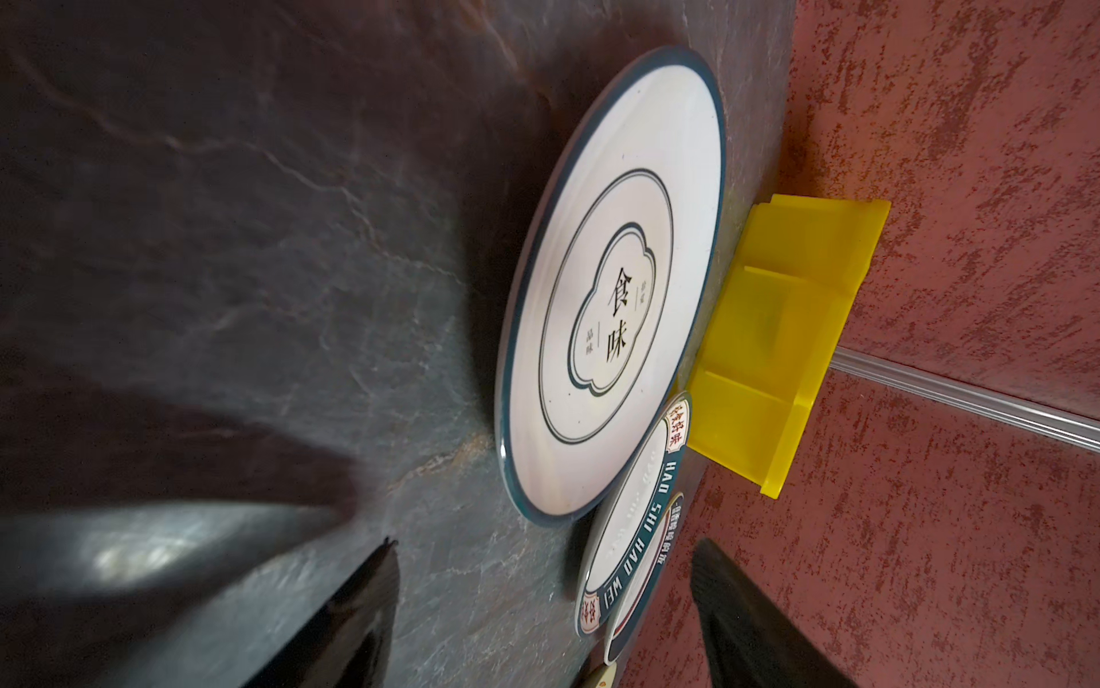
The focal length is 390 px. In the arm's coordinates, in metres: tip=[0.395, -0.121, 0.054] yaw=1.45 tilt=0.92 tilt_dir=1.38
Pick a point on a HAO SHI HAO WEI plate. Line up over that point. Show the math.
HAO SHI HAO WEI plate: at (613, 268)
Spot straight below the gripper: (427, 477)
Offset right in the picture ≈ 0.094 m
Offset up in the picture ≈ 0.037 m
Picture right, in the arm's axes = (cos(yaw), sin(yaw)) = (cos(1.45), sin(1.45)) = (0.121, 0.993)
Picture up, in the arm's axes = (-sin(yaw), cos(yaw)) = (-0.993, 0.121)
Move = offset right × picture right + offset up × picture up = 0.094 × (0.121, 0.993) + 0.037 × (-0.993, 0.121) = (-0.025, 0.098) m
Target = tip + move = (0.395, -0.121) + (-0.025, 0.098) = (0.370, -0.023) m
Distance to move = √((-0.025)² + 0.098²) = 0.101 m
Lined up already (within 0.02 m)? 0.101 ≥ 0.02, so no
